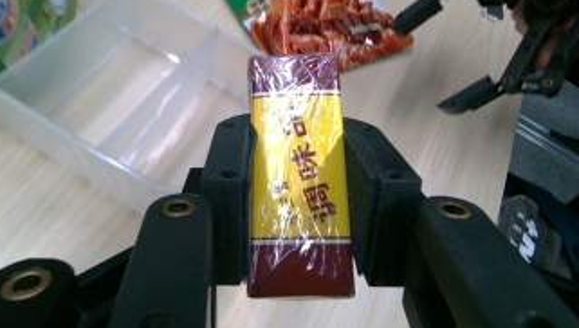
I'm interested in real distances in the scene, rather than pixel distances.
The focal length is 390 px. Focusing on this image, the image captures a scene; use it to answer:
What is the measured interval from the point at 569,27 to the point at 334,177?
0.793ft

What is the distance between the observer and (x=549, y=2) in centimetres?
25.1

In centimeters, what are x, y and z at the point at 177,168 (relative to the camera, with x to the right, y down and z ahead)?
(-8.3, 0.3, 28.5)

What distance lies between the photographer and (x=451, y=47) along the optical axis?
42.9cm

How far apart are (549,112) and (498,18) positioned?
108.1cm

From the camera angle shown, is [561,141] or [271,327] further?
[561,141]

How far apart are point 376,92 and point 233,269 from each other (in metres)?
0.312

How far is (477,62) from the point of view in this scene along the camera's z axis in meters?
0.429

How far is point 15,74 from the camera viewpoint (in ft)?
0.724

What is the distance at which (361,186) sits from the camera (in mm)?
92

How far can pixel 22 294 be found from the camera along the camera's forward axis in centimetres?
5.5

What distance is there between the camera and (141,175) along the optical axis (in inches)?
7.13

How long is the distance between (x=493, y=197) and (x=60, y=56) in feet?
1.178

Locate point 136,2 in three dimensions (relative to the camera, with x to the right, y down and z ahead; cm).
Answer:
(-12.0, -12.6, 29.4)

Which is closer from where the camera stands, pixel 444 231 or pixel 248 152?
pixel 444 231

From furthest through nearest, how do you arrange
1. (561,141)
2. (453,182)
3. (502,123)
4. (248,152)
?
(561,141)
(502,123)
(453,182)
(248,152)

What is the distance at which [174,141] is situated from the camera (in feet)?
0.963

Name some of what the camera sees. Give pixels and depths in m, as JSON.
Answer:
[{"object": "seasoning packet", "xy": [300, 172], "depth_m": 0.104}]
